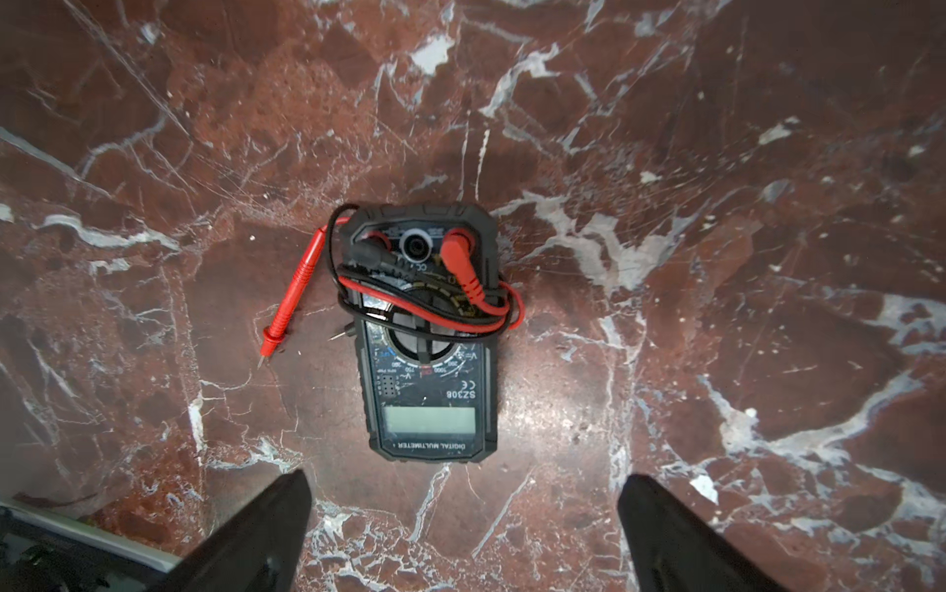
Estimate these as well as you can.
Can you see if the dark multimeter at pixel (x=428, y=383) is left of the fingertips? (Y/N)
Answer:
Y.
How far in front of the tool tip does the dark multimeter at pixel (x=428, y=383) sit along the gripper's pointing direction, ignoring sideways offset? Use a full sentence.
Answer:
Along where the gripper points, the separation between its tips and the dark multimeter at pixel (x=428, y=383) is 6 cm.
